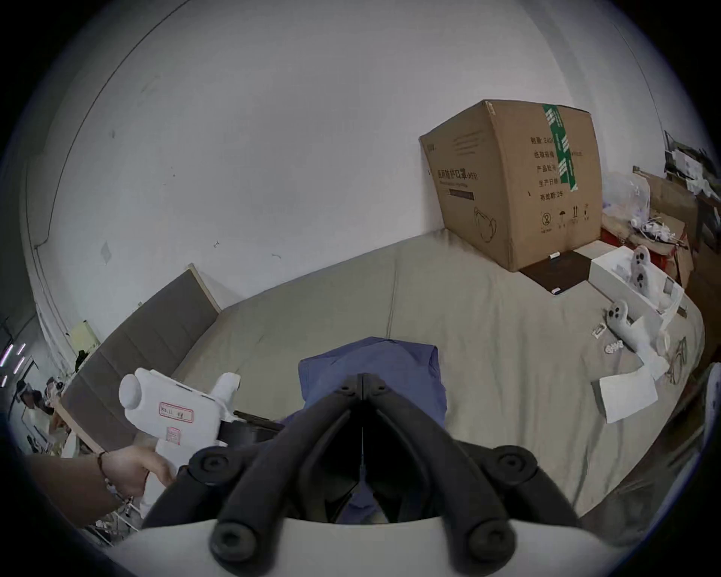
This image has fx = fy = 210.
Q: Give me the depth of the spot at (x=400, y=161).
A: 918 mm.
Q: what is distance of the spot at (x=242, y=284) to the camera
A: 1197 mm.
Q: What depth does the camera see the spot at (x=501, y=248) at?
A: 567 mm.
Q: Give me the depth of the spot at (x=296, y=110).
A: 771 mm.
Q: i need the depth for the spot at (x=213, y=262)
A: 1118 mm.
